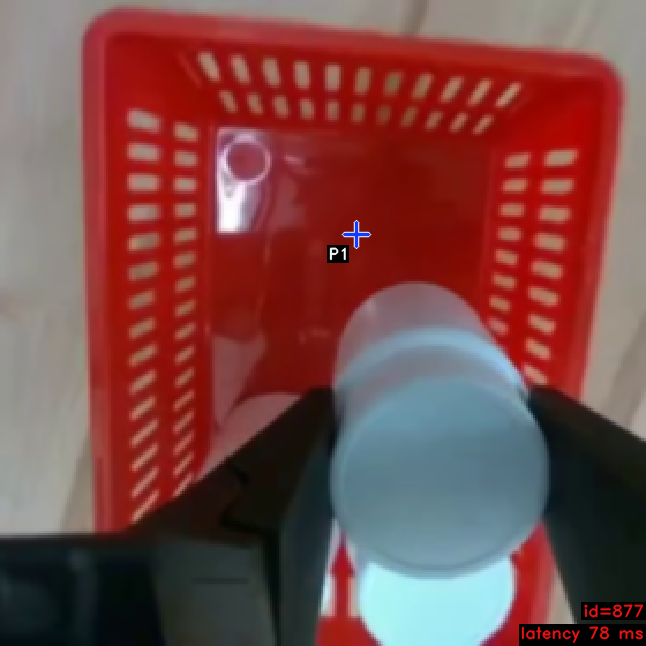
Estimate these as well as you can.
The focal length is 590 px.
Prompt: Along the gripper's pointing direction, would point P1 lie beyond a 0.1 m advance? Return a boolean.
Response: False

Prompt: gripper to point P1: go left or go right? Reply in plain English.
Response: It's left for point P1.

